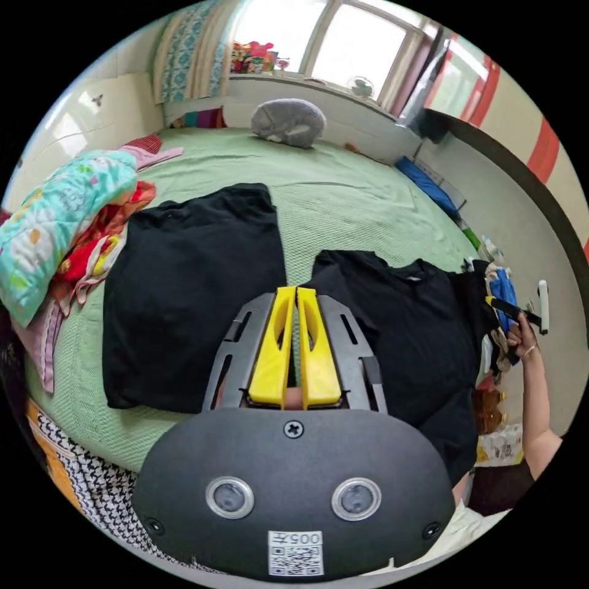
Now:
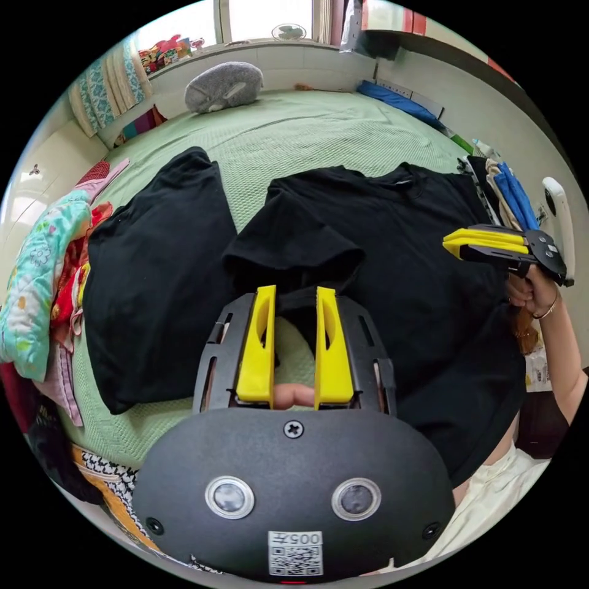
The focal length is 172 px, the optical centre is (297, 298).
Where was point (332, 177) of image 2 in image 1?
[365, 261]
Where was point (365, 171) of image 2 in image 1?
[389, 260]
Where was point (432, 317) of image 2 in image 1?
[412, 390]
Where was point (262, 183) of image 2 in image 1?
[311, 246]
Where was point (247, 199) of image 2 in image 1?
[297, 257]
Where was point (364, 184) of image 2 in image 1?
[386, 273]
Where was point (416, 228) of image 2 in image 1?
[415, 319]
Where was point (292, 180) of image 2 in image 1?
[336, 254]
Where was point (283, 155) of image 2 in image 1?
[330, 224]
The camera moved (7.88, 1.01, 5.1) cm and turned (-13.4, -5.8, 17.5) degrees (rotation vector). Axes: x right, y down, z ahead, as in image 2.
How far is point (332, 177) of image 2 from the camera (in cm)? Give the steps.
Match in image 1: (365, 261)
Lens distortion: too large to triangulate
Estimated depth ≈ 25.7 cm
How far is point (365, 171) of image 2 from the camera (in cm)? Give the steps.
Match in image 1: (389, 260)
Lens distortion: too large to triangulate
Estimated depth ≈ 29.7 cm
